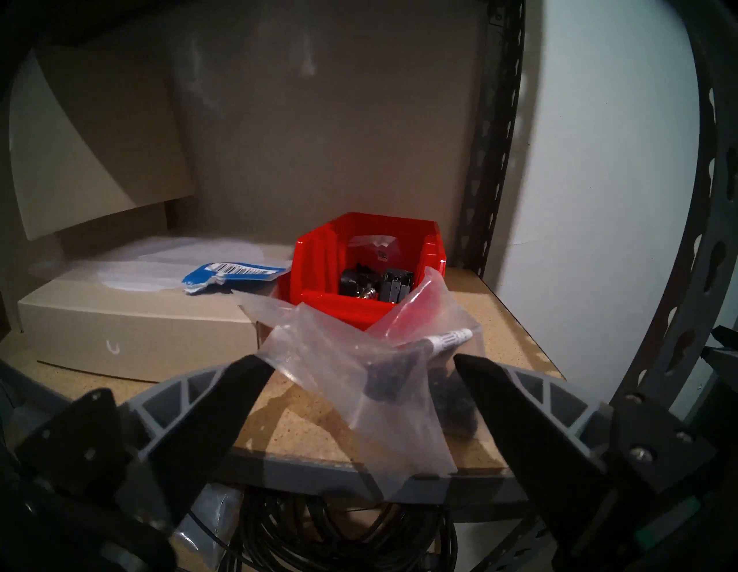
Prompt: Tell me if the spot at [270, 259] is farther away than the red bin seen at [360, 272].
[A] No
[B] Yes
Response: [A]

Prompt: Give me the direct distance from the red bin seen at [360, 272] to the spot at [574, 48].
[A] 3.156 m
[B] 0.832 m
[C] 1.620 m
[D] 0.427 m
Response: [D]

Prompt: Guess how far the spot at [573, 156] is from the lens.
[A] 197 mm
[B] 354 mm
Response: [B]

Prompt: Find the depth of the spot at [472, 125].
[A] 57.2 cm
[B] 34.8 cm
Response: [B]

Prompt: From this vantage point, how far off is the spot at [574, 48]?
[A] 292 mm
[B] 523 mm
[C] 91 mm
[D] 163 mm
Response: [A]

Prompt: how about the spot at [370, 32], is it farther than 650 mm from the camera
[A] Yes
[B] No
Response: [B]

